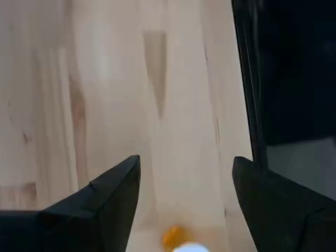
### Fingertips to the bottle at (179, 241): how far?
20.9 cm

